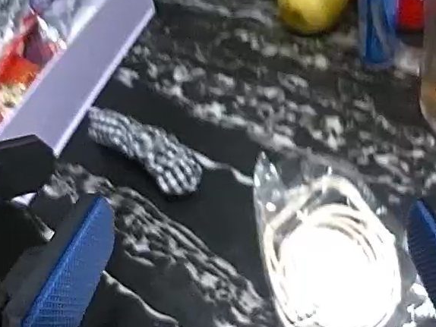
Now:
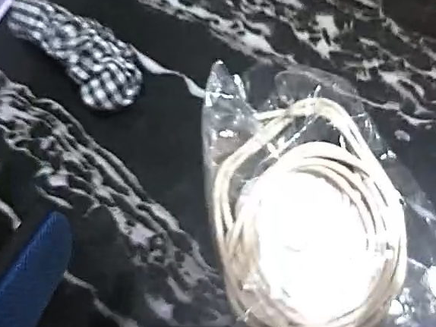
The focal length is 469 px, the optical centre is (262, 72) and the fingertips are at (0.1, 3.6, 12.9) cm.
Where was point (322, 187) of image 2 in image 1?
[336, 234]
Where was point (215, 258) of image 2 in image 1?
[267, 291]
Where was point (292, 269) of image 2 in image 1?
[320, 291]
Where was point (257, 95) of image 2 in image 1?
[287, 178]
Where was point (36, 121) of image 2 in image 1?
[118, 205]
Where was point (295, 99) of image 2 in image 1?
[314, 177]
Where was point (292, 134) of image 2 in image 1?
[314, 202]
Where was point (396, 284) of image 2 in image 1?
[395, 297]
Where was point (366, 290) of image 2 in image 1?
[373, 303]
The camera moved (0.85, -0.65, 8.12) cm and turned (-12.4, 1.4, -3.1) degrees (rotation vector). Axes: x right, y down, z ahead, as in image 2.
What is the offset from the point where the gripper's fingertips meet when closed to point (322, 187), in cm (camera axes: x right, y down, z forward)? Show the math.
In image 1: (336, 234)
Lens distortion: too large to triangulate
Depth: about 16.2 cm
Right of the camera = (x - centre x) * depth / focal length = (322 - 262) * 16.2 / 469 = 2.1 cm
Down from the camera = (y - centre y) * depth / focal length = (187 - 72) * 16.2 / 469 = 4.0 cm
Offset = (right, down, depth) - fingertips = (2.1, 4.0, 16.2) - (0.1, 3.6, 12.9) = (2.0, 0.4, 3.3) cm
Between the fingers? no
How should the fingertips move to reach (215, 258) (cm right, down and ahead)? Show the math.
In image 1: (267, 291)
Lens distortion: too large to triangulate
Depth: about 16.8 cm
Right of the camera: about -1.8 cm
Down from the camera: about 7.1 cm
Offset = (right, down, depth) - fingertips = (-1.8, 7.1, 16.8) - (0.1, 3.6, 12.9) = (-1.9, 3.5, 3.9) cm
Between the fingers? no
